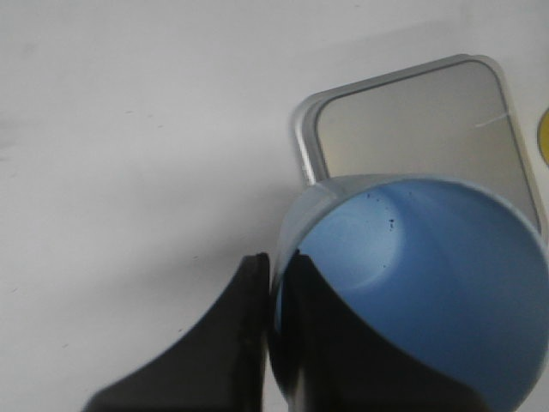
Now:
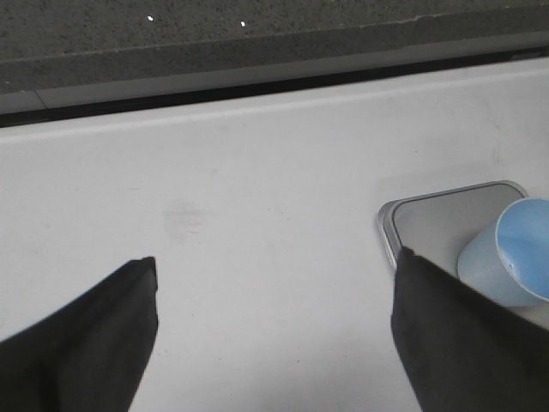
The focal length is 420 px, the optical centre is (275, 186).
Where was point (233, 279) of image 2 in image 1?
[79, 226]
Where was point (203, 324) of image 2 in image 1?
[38, 295]
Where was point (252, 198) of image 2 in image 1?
[99, 94]
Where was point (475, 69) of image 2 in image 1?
out of view
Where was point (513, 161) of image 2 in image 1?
[485, 20]
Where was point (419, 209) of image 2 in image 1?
[354, 109]
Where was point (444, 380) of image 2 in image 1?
on the gripper
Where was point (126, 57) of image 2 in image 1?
out of view
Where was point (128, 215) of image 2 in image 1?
out of view
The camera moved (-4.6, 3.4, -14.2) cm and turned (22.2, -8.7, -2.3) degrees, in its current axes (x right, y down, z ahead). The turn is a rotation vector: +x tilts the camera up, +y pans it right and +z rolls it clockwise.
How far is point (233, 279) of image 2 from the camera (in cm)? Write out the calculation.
Same point in image 1: (79, 226)
Lens distortion: small
With the camera's turn undone = (79, 226) rotated by (-22.2, 8.7, 2.3) degrees = (130, 390)
Parallax in y = 390 - 279 = 111 px
Pixels from centre = 390 - 186 = 204 px
Depth = (focal length × move down - pixels from centre × move ahead) / parallax = (420 × 3.4 - 204 × (-14.2)) / 111 = (1428 - (-2896.8)) / 111 = 4324.8 / 111 = 39.0 cm
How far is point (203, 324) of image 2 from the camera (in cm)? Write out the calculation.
Same point in image 1: (38, 295)
Lens distortion: small
With the camera's turn undone = (38, 295) rotated by (-22.2, 8.7, 2.3) degrees = (73, 471)
Parallax in y = 471 - 324 = 147 px
Pixels from centre = 471 - 186 = 285 px
Depth = (focal length × move down - pixels from centre × move ahead) / parallax = (420 × 3.4 - 285 × (-14.2)) / 147 = (1428 - (-4047)) / 147 = 5475 / 147 = 37.2 cm
